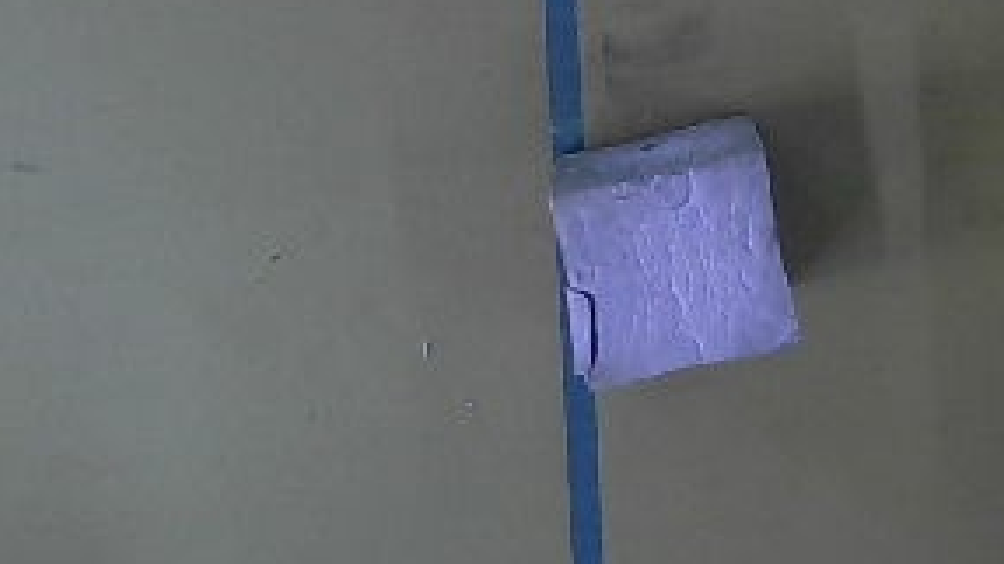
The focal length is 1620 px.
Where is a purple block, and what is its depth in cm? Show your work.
Pixel: (673, 264)
Edge pixels: (646, 141), (689, 364)
Size in pixels = √((689 - 646)² + (364 - 141)²) = 227 px
Physical size ≈ 6.6 cm
Distance = focal length × physical size / size in pixels = 1620 × 6.6 / 227 = 47.1 cm
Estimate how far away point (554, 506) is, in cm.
51.7
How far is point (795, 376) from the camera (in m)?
0.51
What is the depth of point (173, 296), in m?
0.50
